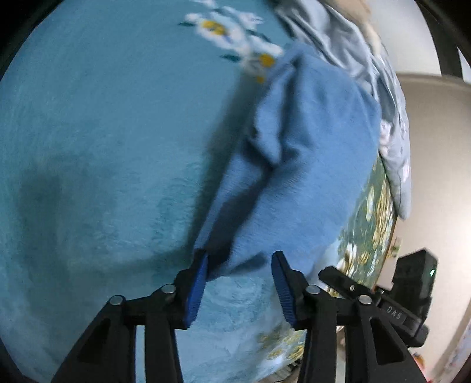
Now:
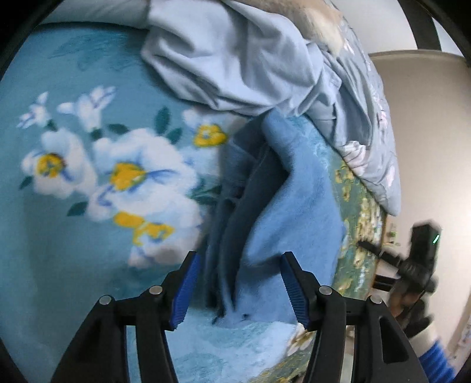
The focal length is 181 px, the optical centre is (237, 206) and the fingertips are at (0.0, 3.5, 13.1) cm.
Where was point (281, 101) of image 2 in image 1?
[350, 67]
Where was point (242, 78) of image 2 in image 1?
[330, 47]
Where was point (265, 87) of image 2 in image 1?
[341, 56]
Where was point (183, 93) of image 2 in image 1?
[302, 41]
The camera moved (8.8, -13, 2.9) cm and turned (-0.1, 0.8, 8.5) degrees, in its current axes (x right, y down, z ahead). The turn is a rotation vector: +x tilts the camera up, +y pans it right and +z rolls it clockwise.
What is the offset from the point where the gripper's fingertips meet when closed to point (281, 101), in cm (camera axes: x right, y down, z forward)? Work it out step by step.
Match in image 1: (350, 67)
Lens distortion: too large to triangulate
Depth ≈ 13.3 cm
Right of the camera ≈ 3.7 cm
Down from the camera ≈ -9.0 cm
From the fingertips = (right, down, depth) - fingertips = (3.7, -9.0, 13.3) - (0.0, 3.5, 13.1) = (3.7, -12.5, 0.2) cm
Between the fingers? no
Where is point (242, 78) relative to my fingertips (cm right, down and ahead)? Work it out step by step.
Match in image 1: (330, 47)
Lens distortion: too large to triangulate
Depth ≈ 11.7 cm
Right of the camera ≈ 0.3 cm
Down from the camera ≈ -10.1 cm
From the fingertips = (right, down, depth) - fingertips = (0.3, -10.1, 11.7) - (0.0, 3.5, 13.1) = (0.3, -13.6, -1.4) cm
Between the fingers? no
